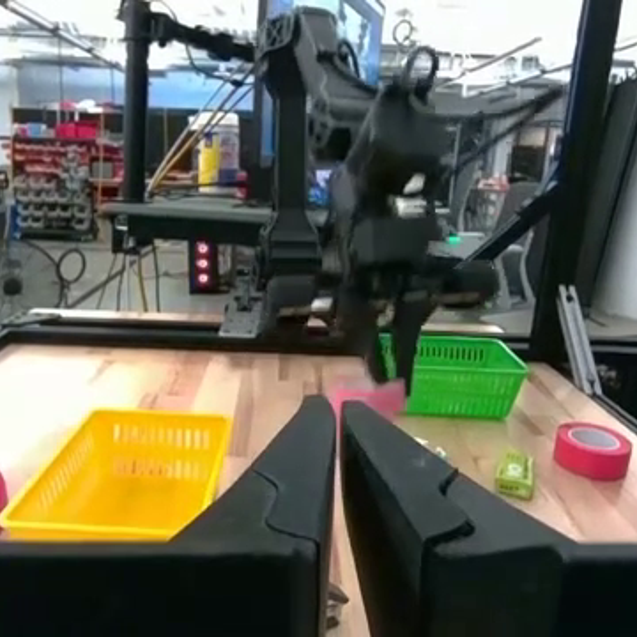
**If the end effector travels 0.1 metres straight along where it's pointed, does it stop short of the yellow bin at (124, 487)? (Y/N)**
Y

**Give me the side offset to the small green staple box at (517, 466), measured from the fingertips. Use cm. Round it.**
Right: 19 centimetres

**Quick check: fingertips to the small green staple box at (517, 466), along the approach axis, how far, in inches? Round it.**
About 13 inches

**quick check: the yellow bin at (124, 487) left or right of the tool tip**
Left

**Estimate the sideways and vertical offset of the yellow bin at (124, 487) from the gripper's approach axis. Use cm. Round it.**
Left: 13 centimetres, down: 21 centimetres

